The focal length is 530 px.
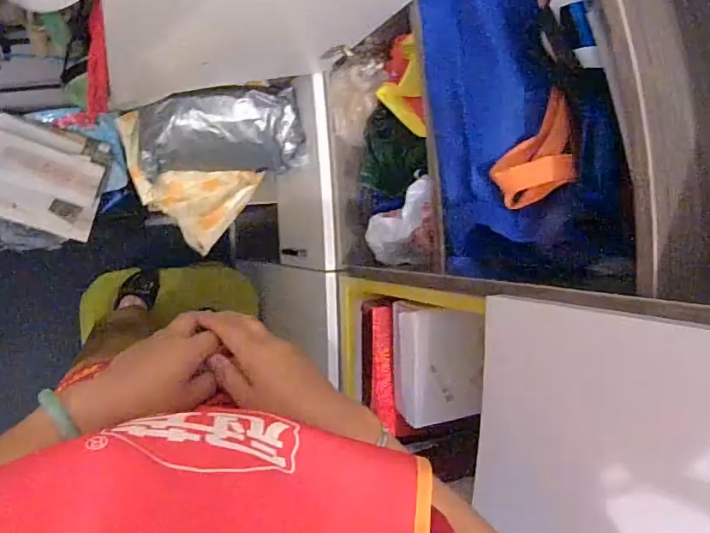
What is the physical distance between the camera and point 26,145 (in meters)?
0.910

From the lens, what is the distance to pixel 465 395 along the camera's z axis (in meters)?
0.754

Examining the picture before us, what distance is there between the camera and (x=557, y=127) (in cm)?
50.5

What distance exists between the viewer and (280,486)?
0.233 meters

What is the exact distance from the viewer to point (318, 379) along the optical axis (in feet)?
1.365

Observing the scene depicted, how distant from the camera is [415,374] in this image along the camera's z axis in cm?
73.2

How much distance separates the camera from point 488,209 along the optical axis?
22.27 inches

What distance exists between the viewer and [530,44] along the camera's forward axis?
0.519 m

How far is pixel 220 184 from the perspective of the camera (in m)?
1.076
